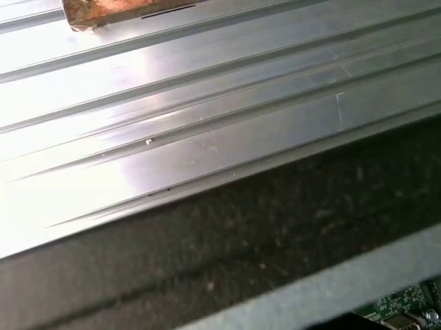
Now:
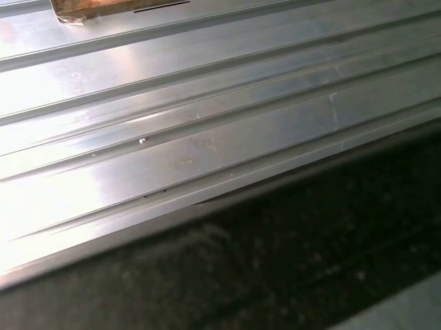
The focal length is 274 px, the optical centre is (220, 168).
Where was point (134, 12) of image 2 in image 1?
[142, 18]
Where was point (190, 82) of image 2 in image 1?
[195, 84]
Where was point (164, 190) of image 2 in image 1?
[168, 189]
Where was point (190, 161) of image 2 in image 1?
[194, 161]
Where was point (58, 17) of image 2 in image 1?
[71, 26]
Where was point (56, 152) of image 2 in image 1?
[70, 152]
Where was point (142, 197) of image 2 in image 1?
[147, 196]
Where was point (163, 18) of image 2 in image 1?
[169, 23]
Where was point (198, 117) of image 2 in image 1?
[202, 118]
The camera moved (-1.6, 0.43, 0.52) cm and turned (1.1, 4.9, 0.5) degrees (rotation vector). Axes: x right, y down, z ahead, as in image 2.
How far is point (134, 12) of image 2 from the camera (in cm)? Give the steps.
Same point in image 1: (142, 18)
Lens distortion: small
Without the rotation = (142, 18) rotated by (-1.1, -4.9, -0.5) degrees = (116, 21)
Disparity in x = 116 − 134 = -18 px
Pixels from centre = 116 − 220 = -104 px
Depth = (focal length × move right − pixels from centre × move ahead) / disparity = (274 × (-1.6) − (-104) × 0.52) / (-18) = (-438.4 − (-54.08)) / (-18) = -384.32 / (-18) = 21.4 cm
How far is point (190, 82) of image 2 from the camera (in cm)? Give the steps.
Same point in image 1: (195, 84)
Lens distortion: small
Without the rotation = (195, 84) rotated by (-1.1, -4.9, -0.5) degrees = (171, 89)
Disparity in x = 171 − 190 = -19 px
Pixels from centre = 171 − 220 = -49 px
Depth = (focal length × move right − pixels from centre × move ahead) / disparity = (274 × (-1.6) − (-49) × 0.52) / (-19) = (-438.4 − (-25.48)) / (-19) = -412.92 / (-19) = 21.7 cm
